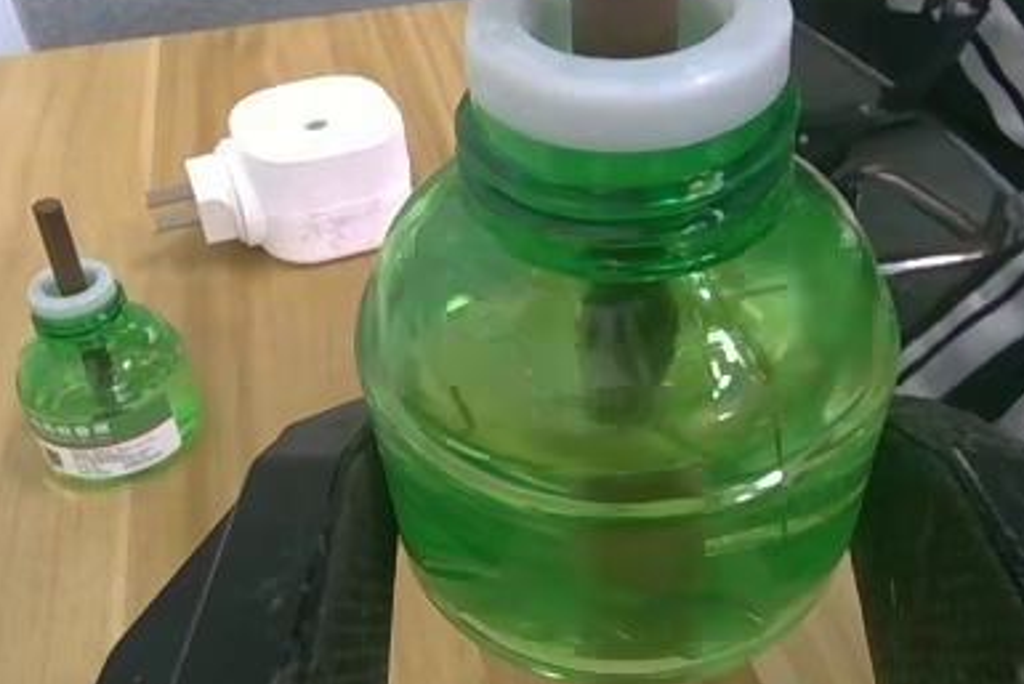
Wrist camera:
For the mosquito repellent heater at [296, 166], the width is 7.2 cm.
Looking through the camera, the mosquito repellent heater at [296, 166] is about 32.4 cm away.
